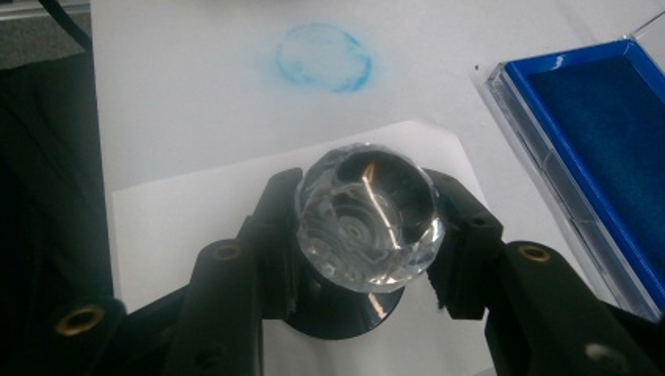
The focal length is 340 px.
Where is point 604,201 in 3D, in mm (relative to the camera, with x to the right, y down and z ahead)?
(115, 6, 142)

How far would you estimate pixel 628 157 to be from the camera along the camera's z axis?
15.5 cm

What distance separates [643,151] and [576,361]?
164mm

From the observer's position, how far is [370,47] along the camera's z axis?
0.592 feet

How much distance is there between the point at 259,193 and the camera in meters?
0.140

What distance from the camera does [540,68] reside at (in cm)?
17.0

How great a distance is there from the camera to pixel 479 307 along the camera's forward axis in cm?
8.0

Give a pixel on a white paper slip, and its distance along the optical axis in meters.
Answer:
[204, 212], 0.134 meters

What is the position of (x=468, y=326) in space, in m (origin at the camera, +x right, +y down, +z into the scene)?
(0.052, 0.053, 0.129)

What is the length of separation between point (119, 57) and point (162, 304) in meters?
0.141

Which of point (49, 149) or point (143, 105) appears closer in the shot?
point (143, 105)

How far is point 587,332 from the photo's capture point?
0.165 ft

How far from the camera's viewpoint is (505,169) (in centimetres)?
16.1

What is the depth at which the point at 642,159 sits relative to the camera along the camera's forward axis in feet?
0.511

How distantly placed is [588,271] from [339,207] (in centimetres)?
12.8

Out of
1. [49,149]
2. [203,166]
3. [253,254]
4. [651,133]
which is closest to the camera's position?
[253,254]

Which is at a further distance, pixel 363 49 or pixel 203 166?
pixel 363 49

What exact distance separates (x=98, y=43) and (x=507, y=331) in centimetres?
19.8
